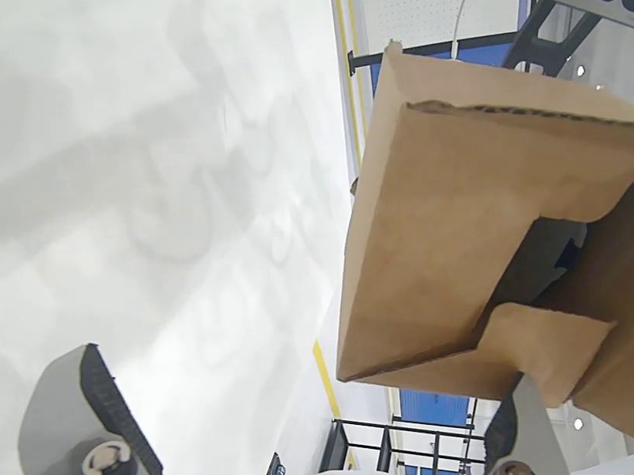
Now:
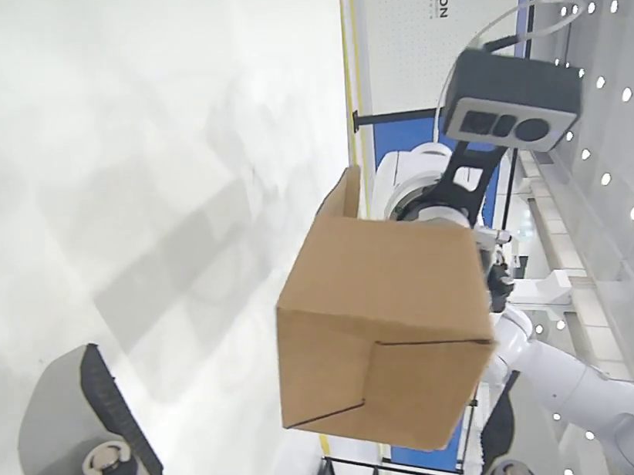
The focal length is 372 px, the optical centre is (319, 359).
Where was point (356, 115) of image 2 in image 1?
[351, 56]
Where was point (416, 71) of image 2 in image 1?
[416, 3]
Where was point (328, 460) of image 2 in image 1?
[339, 423]
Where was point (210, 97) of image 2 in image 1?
[161, 16]
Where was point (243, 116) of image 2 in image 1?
[208, 41]
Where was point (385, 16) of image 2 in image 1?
out of view
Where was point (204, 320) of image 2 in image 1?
[177, 291]
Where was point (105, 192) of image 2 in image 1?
[22, 137]
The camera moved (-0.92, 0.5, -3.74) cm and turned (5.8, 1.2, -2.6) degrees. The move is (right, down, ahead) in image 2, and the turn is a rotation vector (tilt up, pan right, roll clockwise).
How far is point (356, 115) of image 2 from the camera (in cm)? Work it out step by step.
Match in image 1: (351, 56)
Lens distortion: too large to triangulate
Estimated depth ≈ 267.7 cm
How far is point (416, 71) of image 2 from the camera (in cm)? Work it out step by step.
Match in image 1: (416, 3)
Lens distortion: too large to triangulate
Estimated depth ≈ 239.9 cm
